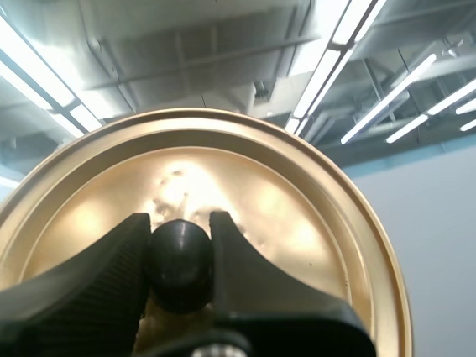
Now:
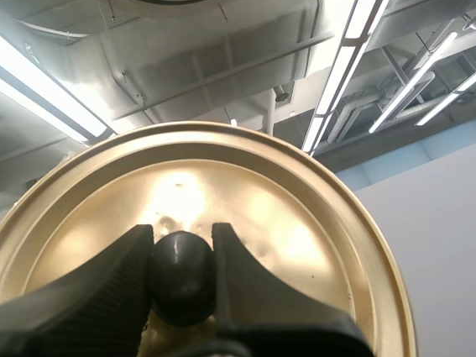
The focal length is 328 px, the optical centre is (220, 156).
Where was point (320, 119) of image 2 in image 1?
[296, 122]
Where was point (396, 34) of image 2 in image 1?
[380, 47]
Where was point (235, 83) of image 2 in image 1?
[216, 71]
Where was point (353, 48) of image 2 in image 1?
[338, 53]
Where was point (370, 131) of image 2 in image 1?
[342, 141]
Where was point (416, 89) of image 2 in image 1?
[390, 106]
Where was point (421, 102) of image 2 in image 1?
[392, 120]
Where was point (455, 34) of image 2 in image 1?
[434, 57]
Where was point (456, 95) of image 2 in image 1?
[426, 117]
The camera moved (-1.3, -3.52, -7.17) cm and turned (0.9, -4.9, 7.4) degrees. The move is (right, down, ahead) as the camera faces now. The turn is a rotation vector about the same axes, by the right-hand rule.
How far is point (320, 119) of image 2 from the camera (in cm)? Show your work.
Same point in image 1: (296, 122)
Lens distortion: small
Without the rotation = (296, 122) rotated by (-0.9, 4.9, -7.4) degrees = (321, 115)
Parallax in y = 115 - 119 = -4 px, too small to triangulate
Depth ≈ 359.4 cm
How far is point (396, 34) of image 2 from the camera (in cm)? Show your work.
Same point in image 1: (380, 47)
Lens distortion: small
Without the rotation = (380, 47) rotated by (-0.9, 4.9, -7.4) degrees = (399, 26)
Parallax in y = 26 - 34 = -8 px, too small to triangulate
Depth ≈ 253.4 cm
